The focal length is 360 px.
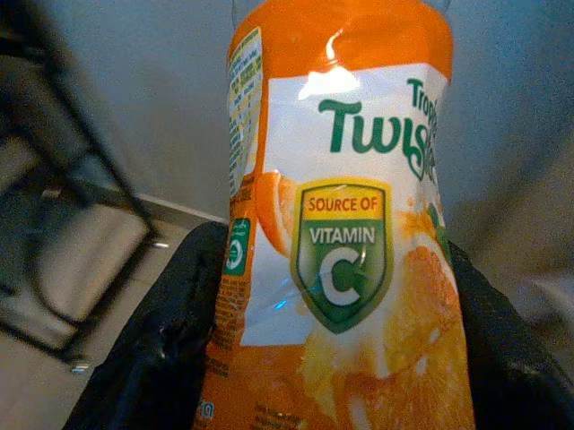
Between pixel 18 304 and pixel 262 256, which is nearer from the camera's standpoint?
pixel 262 256

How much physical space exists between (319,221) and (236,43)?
41 millimetres

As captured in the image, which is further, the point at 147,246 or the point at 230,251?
the point at 147,246

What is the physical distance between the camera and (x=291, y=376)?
0.057 meters

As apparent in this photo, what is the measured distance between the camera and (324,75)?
0.065 m

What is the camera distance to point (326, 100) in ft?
0.209

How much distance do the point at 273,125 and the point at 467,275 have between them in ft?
0.159

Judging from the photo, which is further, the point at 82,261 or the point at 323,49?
the point at 82,261

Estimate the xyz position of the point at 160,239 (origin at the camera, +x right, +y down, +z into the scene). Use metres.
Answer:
(-0.330, 0.073, 0.945)

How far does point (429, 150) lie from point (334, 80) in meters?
0.022

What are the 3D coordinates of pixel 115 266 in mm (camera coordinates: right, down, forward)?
(-423, 136, 893)

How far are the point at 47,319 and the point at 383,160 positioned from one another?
1024mm

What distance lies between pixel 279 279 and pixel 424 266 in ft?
0.081

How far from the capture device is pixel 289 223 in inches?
2.47

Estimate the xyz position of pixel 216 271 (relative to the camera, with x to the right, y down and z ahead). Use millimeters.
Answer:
(-14, 12, 71)

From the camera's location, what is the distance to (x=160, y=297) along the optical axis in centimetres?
6.4

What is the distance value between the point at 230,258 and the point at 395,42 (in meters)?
0.049

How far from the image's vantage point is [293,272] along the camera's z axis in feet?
0.202

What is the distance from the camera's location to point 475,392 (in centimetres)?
6.2

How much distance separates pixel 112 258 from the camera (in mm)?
908

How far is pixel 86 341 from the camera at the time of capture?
84.0 cm
